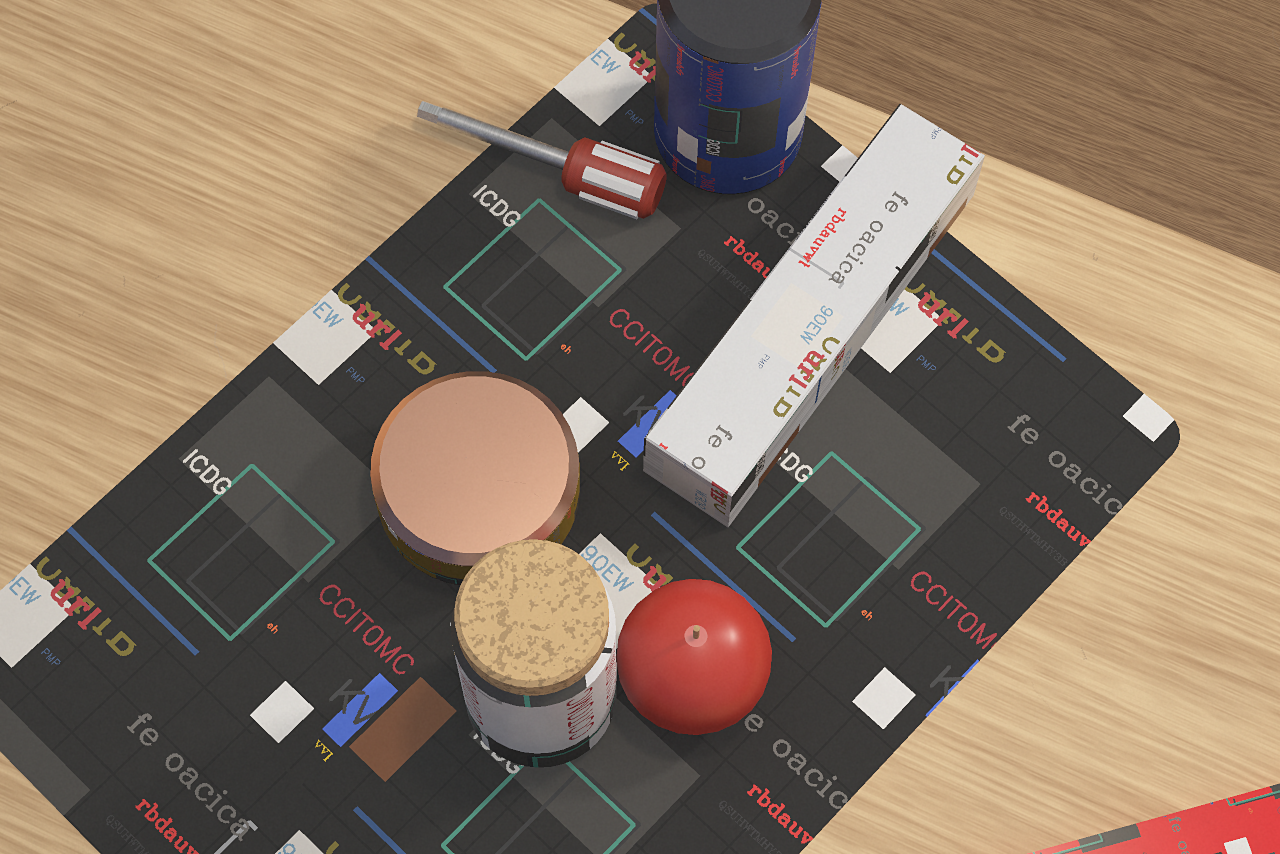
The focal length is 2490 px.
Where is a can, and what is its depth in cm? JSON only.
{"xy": [473, 471], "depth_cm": 100.9}
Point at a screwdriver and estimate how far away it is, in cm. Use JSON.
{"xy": [581, 166], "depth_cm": 107.3}
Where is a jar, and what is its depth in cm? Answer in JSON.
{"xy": [536, 652], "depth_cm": 89.6}
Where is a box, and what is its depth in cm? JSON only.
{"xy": [811, 315], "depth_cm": 103.1}
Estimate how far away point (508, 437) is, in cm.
101.5
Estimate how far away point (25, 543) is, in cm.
103.4
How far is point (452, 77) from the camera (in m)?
1.117
